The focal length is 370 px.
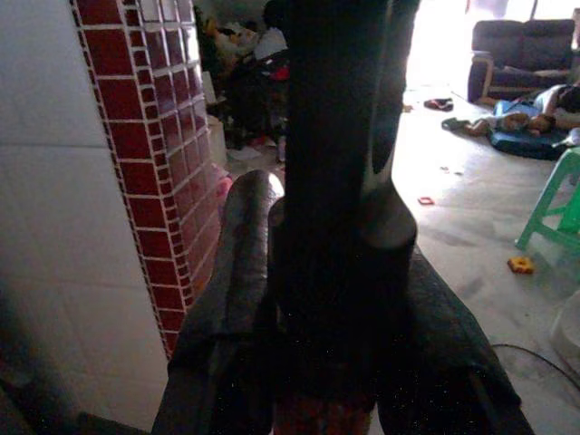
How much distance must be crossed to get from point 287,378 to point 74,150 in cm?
50.4

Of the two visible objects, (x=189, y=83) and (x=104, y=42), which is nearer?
(x=104, y=42)

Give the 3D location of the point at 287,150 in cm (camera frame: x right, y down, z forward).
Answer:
(-0.1, -1.1, 6.2)

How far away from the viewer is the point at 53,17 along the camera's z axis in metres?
0.387

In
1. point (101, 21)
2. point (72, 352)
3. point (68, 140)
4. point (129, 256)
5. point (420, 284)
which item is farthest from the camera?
point (72, 352)

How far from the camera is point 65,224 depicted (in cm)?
53.8

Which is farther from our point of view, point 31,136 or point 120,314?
point 120,314

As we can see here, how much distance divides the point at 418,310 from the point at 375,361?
1.1 cm

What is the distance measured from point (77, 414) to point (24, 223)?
514 millimetres

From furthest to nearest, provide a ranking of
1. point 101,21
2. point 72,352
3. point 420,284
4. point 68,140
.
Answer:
1. point 72,352
2. point 68,140
3. point 101,21
4. point 420,284

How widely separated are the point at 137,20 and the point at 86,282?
41.0 centimetres

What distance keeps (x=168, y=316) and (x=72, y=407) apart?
1.465ft

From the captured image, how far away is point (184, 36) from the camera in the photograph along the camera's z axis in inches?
19.81

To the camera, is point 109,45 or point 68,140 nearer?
point 109,45

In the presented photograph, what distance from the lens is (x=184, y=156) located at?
52.0cm

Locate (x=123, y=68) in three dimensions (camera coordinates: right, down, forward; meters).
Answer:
(-0.186, -0.162, 0.405)

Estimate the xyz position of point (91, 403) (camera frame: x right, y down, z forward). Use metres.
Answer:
(-0.432, 0.403, 0.793)

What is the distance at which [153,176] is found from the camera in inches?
18.47

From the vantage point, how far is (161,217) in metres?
0.498

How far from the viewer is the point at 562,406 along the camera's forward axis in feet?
2.975

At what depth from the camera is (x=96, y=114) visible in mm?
440

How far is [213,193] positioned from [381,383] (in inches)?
23.96

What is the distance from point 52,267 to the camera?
0.594 m
